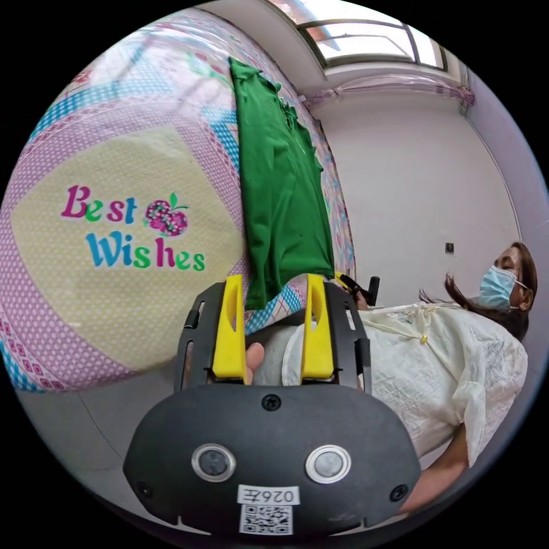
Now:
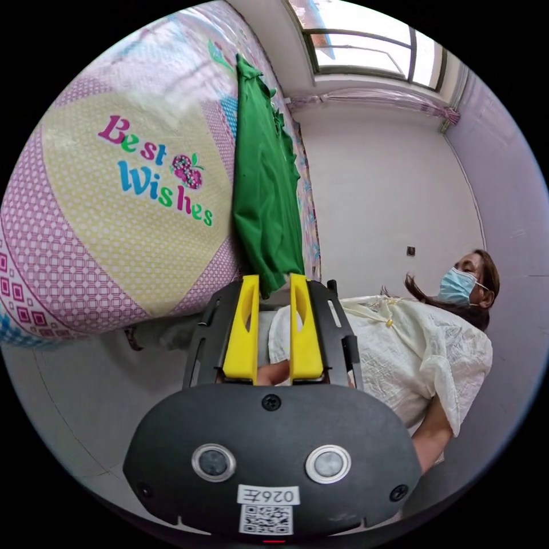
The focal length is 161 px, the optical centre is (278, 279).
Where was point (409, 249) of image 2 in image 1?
[448, 245]
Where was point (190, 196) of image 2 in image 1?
[173, 245]
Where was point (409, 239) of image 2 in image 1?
[445, 234]
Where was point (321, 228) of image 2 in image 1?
[354, 228]
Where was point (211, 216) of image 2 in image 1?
[203, 259]
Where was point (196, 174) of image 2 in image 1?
[178, 216]
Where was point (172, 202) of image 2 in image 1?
[150, 261]
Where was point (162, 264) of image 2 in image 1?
[149, 329]
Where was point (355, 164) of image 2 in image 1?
[383, 156]
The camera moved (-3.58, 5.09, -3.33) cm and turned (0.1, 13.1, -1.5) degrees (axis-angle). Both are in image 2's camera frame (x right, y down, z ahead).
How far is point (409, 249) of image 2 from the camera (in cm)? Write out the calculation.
In image 1: (448, 245)
Lens distortion: too large to triangulate
Depth by eye ~ 142.7 cm
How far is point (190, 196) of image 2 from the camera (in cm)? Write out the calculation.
In image 1: (173, 245)
Lens distortion: too large to triangulate
Depth by eye ~ 13.9 cm
